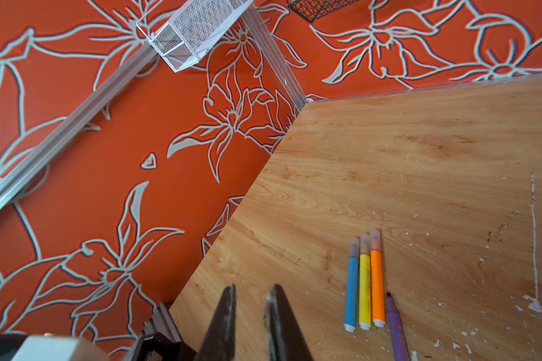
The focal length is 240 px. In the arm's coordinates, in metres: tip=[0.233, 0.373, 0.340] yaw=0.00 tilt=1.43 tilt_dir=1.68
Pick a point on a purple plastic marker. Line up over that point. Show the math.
Purple plastic marker: pixel (401, 353)
Where the gripper would land: (250, 297)
Error right in the image ≈ -0.006 m, ignoring height (the point only appears right of the landing spot because of the viewpoint)
Error up in the image ≈ 0.054 m, ignoring height (the point only appears below the landing spot because of the viewpoint)
Image right, in the arm's axes = (cos(yaw), sin(yaw)) = (cos(0.00), sin(0.00)) = (1.000, 0.000)
Image up, in the arm's axes = (-sin(yaw), cos(yaw)) = (0.000, 1.000)
Move = error right × image right + error up × image up = -0.006 × (1.000, 0.000) + 0.054 × (0.000, 1.000) = (-0.006, 0.054) m
Goal = tip + move = (0.233, 0.373) + (-0.006, 0.054) = (0.227, 0.427) m
Distance to move = √((-0.006)² + 0.054²) = 0.054 m
Already lined up (within 0.02 m)? 0.054 ≥ 0.02, so no
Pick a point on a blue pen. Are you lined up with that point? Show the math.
Blue pen: pixel (354, 250)
Where the gripper would land: (250, 297)
Error right in the image ≈ -0.016 m, ignoring height (the point only appears right of the landing spot because of the viewpoint)
Error up in the image ≈ 0.191 m
Image right, in the arm's axes = (cos(yaw), sin(yaw)) = (cos(0.00), sin(0.00)) = (1.000, 0.000)
Image up, in the arm's axes = (-sin(yaw), cos(yaw)) = (0.000, 1.000)
Move = error right × image right + error up × image up = -0.016 × (1.000, 0.000) + 0.191 × (0.000, 1.000) = (-0.016, 0.191) m
Goal = tip + move = (0.233, 0.373) + (-0.016, 0.191) = (0.217, 0.564) m
Distance to move = √((-0.016)² + 0.191²) = 0.192 m
Lined up (within 0.02 m)? 0.192 ≥ 0.02, so no
